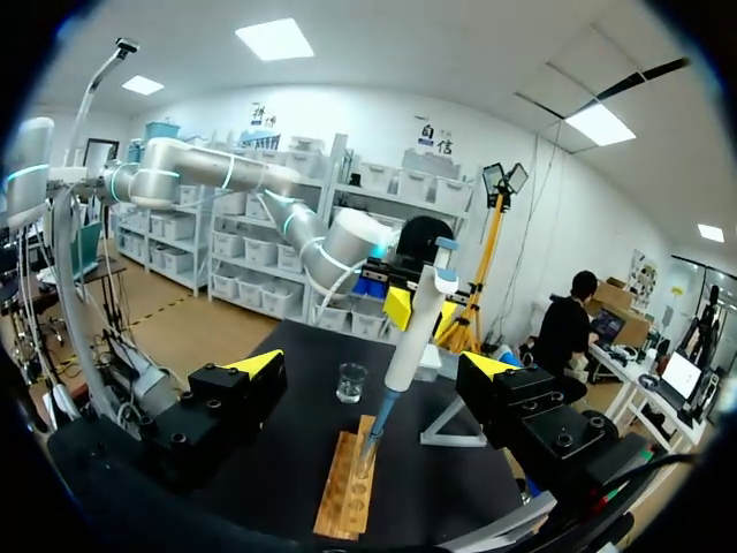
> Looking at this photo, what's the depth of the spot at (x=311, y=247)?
Roughly 48.9 cm.
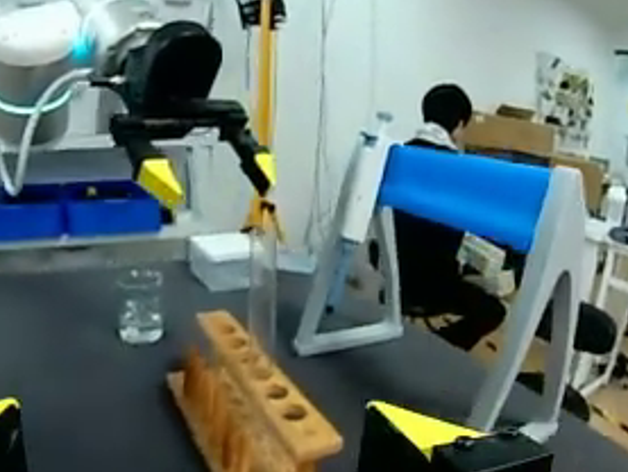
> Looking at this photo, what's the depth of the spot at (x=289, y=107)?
Roughly 279.4 cm.
